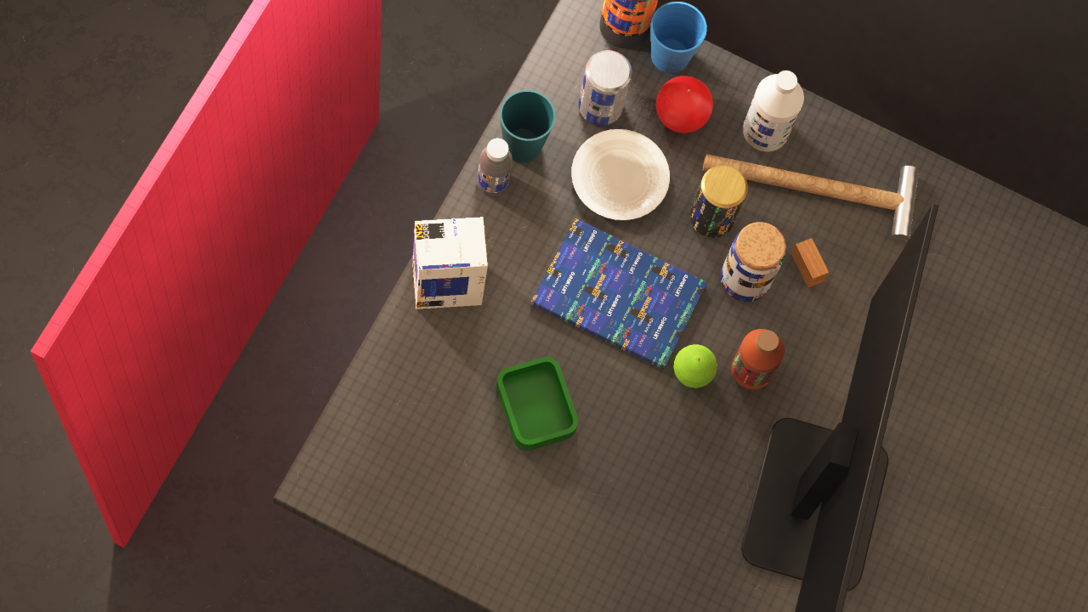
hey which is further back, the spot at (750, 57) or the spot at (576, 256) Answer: the spot at (750, 57)
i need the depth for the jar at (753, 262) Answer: 3.02 m
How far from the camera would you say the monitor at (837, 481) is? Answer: 2.84 m
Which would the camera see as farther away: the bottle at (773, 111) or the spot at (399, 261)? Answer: the spot at (399, 261)
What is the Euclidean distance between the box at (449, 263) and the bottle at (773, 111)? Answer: 0.53 m
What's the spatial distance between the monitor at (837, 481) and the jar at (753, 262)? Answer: 0.35 m
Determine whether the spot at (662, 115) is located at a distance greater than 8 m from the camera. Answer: no
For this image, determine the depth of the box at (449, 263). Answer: 2.96 m
